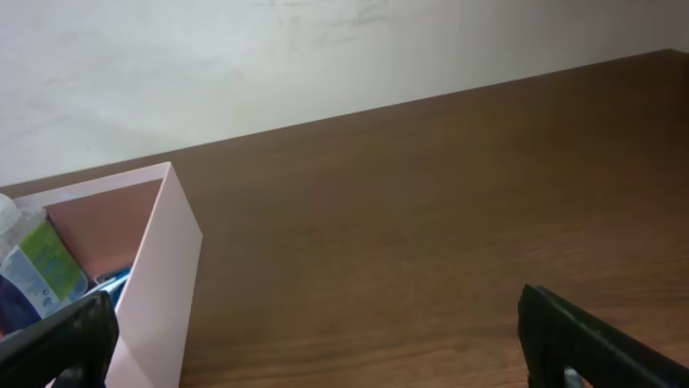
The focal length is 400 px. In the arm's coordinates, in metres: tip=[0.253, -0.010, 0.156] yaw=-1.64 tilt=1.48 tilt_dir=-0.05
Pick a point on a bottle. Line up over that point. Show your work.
Bottle: at (11, 266)
Where the gripper would land: below the image
Gap right in the image: about -0.239 m
Gap up in the image: about 0.148 m
Image right, in the arm's axes = (cos(yaw), sin(yaw)) = (cos(-1.64), sin(-1.64)) = (-0.069, -0.998)
Image up, in the arm's axes = (-sin(yaw), cos(yaw)) = (0.998, -0.069)
Move = gap right * image right + gap up * image up = -0.239 * (-0.069, -0.998) + 0.148 * (0.998, -0.069) = (0.164, 0.228) m
Target = tip + move = (0.253, -0.010) + (0.164, 0.228) = (0.417, 0.218) m
Length of the move = sqrt(0.164^2 + 0.228^2) = 0.281 m
Lined up already (within 0.02 m)? 0.281 >= 0.02, so no
